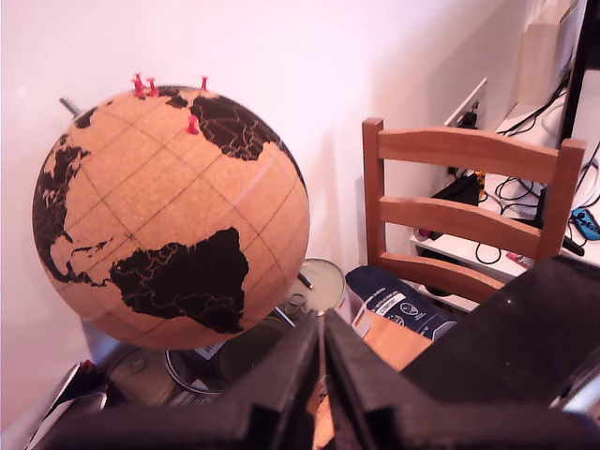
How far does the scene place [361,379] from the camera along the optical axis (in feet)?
0.288

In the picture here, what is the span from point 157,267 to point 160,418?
9.79 inches

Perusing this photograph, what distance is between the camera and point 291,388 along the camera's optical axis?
85 millimetres

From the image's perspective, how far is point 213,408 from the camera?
5.8cm

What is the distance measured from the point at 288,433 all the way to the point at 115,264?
244mm

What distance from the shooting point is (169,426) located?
0.055m

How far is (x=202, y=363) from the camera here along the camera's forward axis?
0.481 meters

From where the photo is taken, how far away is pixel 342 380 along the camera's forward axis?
9.3 cm

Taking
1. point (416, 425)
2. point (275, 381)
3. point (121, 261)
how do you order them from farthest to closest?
point (121, 261), point (275, 381), point (416, 425)

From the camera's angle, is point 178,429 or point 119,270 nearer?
point 178,429

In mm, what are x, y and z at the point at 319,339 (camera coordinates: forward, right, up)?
(115, 4, -32)

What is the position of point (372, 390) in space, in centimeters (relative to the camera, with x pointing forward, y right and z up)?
(8.3, 1.4, -3.3)

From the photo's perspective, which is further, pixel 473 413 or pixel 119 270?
pixel 119 270

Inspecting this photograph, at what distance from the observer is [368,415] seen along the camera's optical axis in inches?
2.80

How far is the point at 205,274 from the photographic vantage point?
0.989 feet

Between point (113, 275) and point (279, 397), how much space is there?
0.801 feet
